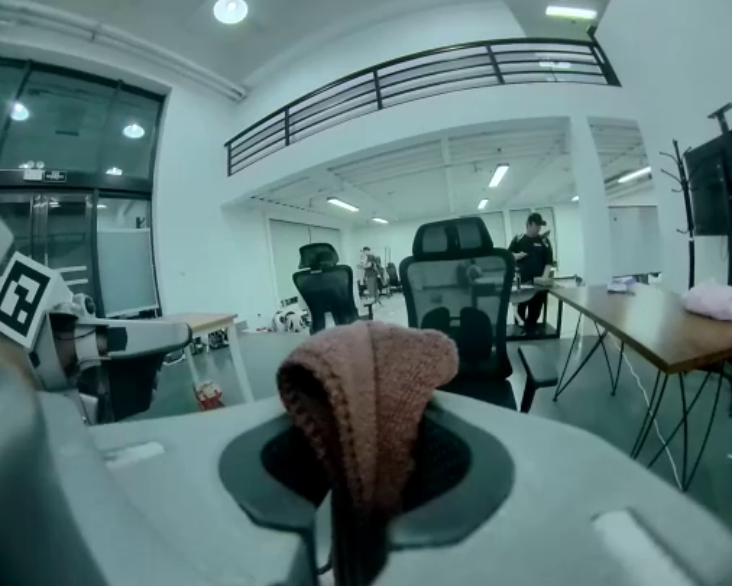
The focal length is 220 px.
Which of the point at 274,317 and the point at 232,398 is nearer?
the point at 232,398

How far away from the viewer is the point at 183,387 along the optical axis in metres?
1.727

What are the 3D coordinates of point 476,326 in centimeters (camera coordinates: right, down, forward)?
(45.1, 14.1, 83.2)

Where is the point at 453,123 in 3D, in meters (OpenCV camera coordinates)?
(0.885, -1.717, 1.759)

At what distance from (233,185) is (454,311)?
389.5 cm

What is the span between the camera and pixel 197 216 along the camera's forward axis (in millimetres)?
2928

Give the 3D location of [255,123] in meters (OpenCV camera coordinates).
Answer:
(-1.897, -2.804, 2.855)

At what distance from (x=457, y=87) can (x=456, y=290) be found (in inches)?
102.33

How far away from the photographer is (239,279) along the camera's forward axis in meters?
3.724

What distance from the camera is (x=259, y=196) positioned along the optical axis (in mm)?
3788

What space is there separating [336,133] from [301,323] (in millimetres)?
3375

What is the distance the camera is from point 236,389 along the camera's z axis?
173.0cm

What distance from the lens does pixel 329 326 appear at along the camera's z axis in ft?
5.668

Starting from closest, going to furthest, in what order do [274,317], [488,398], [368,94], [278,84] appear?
[488,398] < [368,94] < [278,84] < [274,317]

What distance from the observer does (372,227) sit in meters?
5.733

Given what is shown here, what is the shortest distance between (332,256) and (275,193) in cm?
308.9

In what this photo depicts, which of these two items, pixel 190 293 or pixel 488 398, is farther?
pixel 190 293

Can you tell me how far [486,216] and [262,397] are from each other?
6348 mm

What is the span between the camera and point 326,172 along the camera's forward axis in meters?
3.109

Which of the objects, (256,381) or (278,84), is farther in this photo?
(278,84)

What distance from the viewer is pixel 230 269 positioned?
11.699ft

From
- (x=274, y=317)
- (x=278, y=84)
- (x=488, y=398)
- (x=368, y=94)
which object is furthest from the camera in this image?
(x=274, y=317)

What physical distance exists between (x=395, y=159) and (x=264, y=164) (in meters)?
1.983
